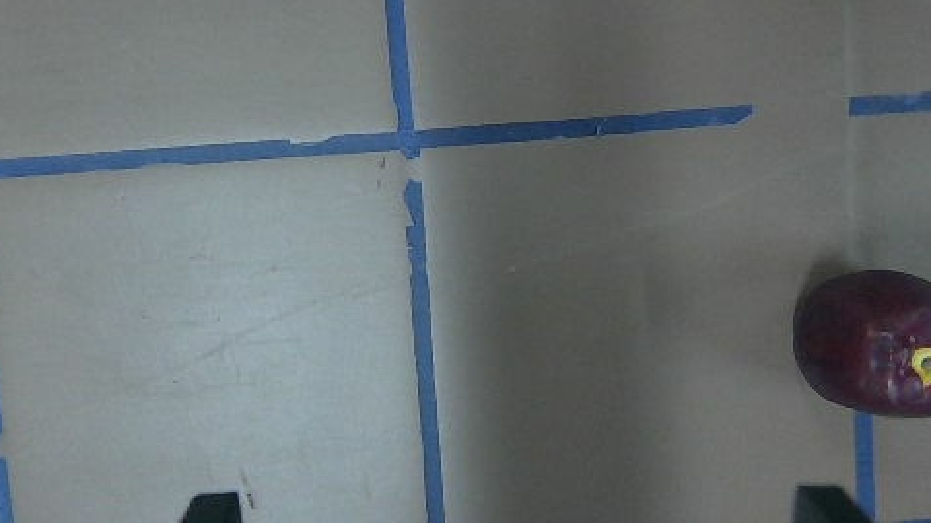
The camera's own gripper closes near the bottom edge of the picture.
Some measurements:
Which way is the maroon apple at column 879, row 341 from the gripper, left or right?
right

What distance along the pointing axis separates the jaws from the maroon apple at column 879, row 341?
about 26.6 cm

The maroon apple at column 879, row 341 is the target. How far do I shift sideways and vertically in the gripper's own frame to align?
right by 19.6 cm, down by 4.6 cm

